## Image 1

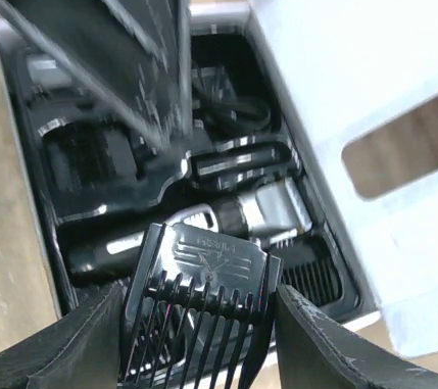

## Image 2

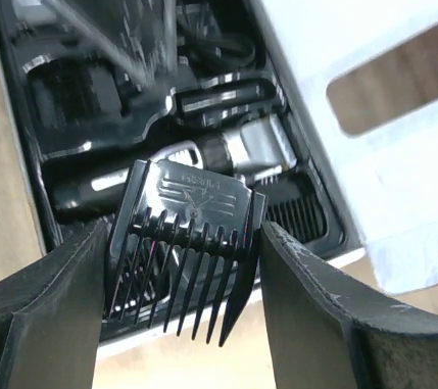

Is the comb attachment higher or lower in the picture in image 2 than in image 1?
Higher.
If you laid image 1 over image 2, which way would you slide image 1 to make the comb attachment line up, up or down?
Up.
